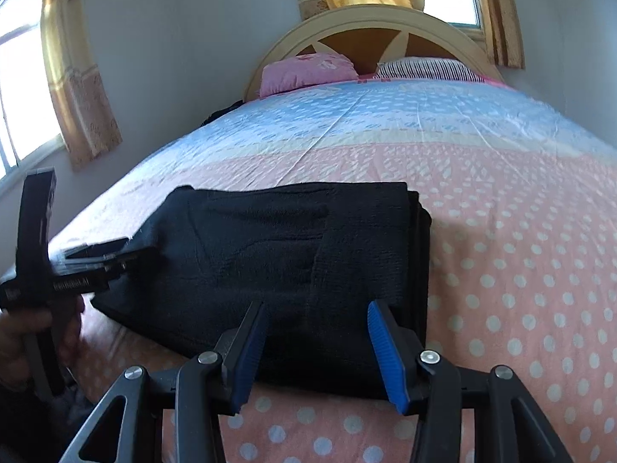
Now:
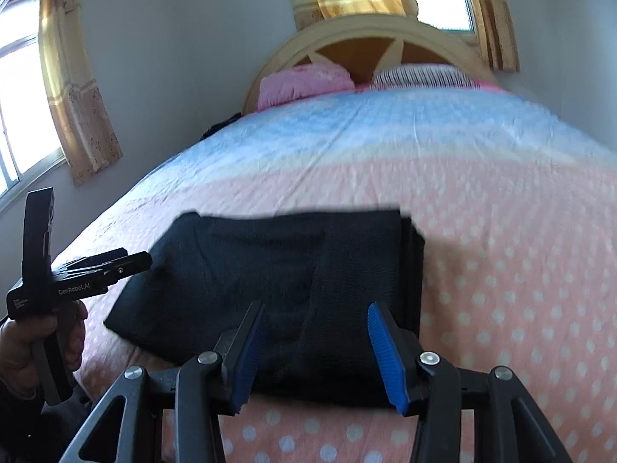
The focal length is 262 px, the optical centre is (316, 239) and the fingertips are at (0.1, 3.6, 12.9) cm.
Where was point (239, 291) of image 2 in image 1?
[233, 270]
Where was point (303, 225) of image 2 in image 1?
[304, 200]
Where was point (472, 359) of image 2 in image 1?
[482, 344]
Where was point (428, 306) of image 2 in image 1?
[435, 288]
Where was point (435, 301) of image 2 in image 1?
[442, 283]
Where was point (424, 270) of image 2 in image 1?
[431, 252]
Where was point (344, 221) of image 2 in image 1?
[348, 196]
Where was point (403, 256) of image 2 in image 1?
[409, 231]
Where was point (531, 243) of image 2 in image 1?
[540, 228]
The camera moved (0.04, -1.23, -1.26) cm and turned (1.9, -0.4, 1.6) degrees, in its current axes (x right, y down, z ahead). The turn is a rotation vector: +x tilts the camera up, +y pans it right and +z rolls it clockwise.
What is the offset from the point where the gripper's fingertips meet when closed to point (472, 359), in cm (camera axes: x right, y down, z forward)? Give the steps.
Same point in image 1: (482, 344)
Lens distortion: noticeable, but triangulation still works here
With the camera's turn undone = (482, 344) rotated by (-1.9, 0.4, -1.6) degrees = (490, 350)
Disparity in x = 490 - 472 = 18 px
Pixels from centre = 490 - 316 = 174 px
Depth = (focal length × move right - pixels from centre × move ahead) / disparity = (262 × 0.04 - 174 × (-1.26)) / 18 = (10.48 - (-219.24)) / 18 = 229.72 / 18 = 12.8 cm
Right of the camera ≈ 9.6 cm
Down from the camera ≈ 7.4 cm
From the fingertips = (right, down, depth) - fingertips = (9.6, 7.4, 12.8) - (0.1, 3.6, 12.9) = (9.5, 3.8, -0.1) cm
Between the fingers? no
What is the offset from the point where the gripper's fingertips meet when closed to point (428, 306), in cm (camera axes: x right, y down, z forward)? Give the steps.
Same point in image 1: (435, 288)
Lens distortion: too large to triangulate
Depth ≈ 16.0 cm
Right of the camera ≈ 7.5 cm
Down from the camera ≈ 4.5 cm
From the fingertips = (right, down, depth) - fingertips = (7.5, 4.5, 16.0) - (0.1, 3.6, 12.9) = (7.4, 0.9, 3.1) cm
Between the fingers? no
